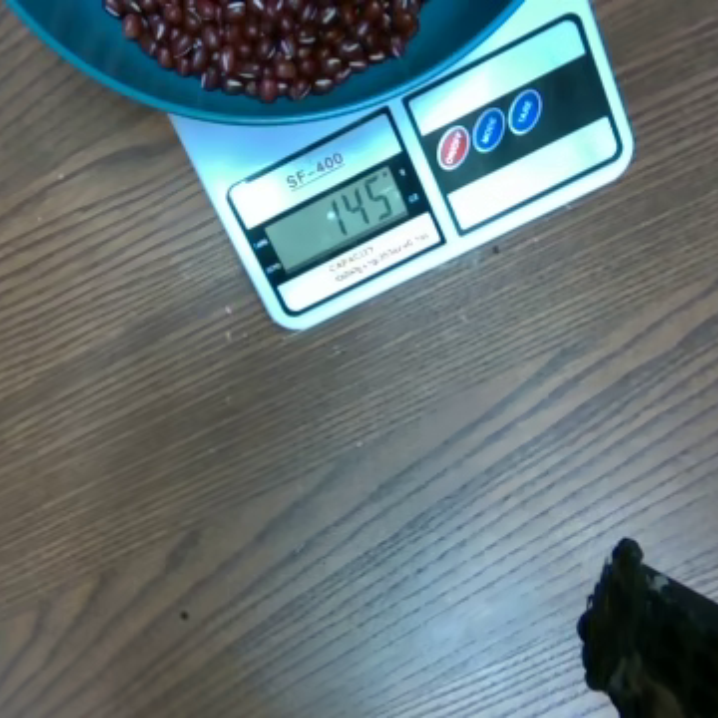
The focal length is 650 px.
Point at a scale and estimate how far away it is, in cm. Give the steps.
Location: (358, 196)
Endpoints: (226, 226), (618, 96)
Apparent size = sqrt((618 - 226)**2 + (226 - 96)**2) = 413 px
Actual size ~ 15.4 cm
Distance = focal length * actual size / apparent size = 650 * 15.4 / 413 = 24.2 cm
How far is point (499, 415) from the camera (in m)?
0.28
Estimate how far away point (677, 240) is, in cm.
26.4
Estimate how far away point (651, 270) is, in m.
0.27
